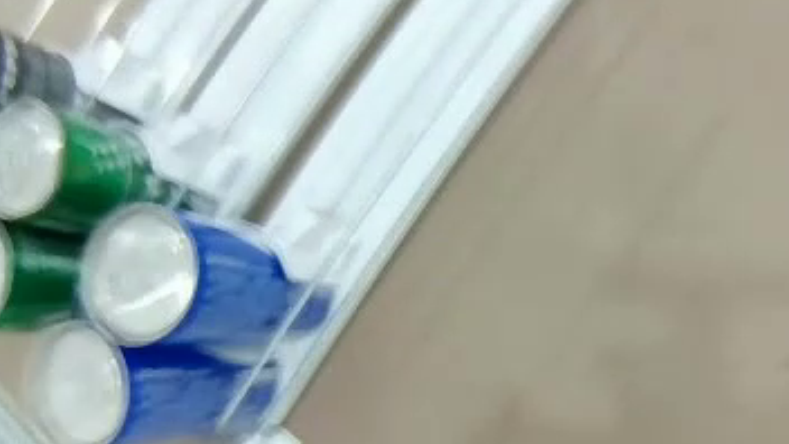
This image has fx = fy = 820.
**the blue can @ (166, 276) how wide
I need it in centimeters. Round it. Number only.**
5

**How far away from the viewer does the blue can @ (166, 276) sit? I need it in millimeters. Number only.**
276

